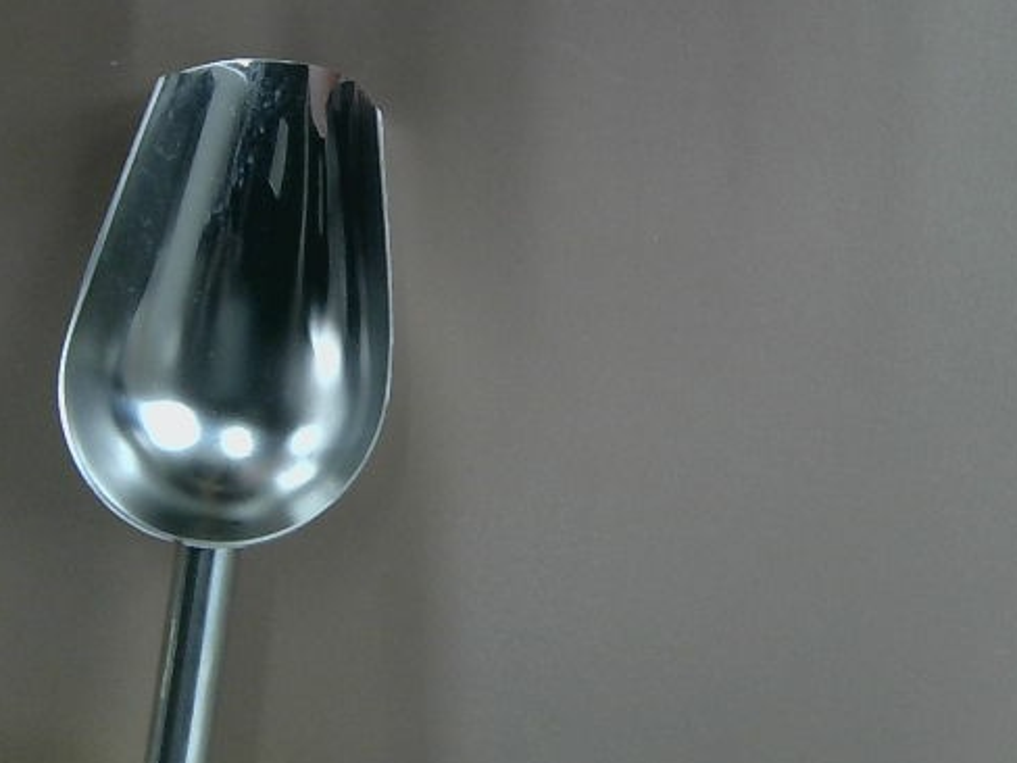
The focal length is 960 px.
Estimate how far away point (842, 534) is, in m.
0.33
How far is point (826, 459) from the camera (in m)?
0.33
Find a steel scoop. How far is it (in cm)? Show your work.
Pixel: (228, 365)
Opposite edges: (61, 369), (365, 459)
Size in pixels = √((365 − 61)² + (459 − 369)²) = 317 px
Actual size ≈ 9.5 cm
Depth = focal length × actual size / size in pixels = 960 × 9.5 / 317 = 28.8 cm
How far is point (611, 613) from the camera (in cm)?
33.4
